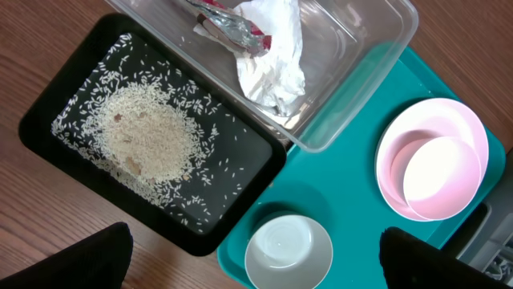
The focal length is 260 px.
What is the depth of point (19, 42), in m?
0.31
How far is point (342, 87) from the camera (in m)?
0.35
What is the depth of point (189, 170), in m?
0.36
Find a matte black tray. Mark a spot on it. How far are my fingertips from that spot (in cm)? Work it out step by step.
Where the fingertips would meet: pixel (255, 237), depth: about 9.5 cm
Matte black tray: pixel (253, 151), depth: about 36.5 cm
Ahead = object depth - fingertip depth = 36.5 - 9.5 = 27.0 cm
Right of the fingertips: about -0.5 cm
Down from the fingertips: about -2.5 cm
Straight-line distance = sqrt(ahead^2 + right^2 + down^2) = sqrt(27.0^2 + (-0.5)^2 + (-2.5)^2) = 27.1 cm
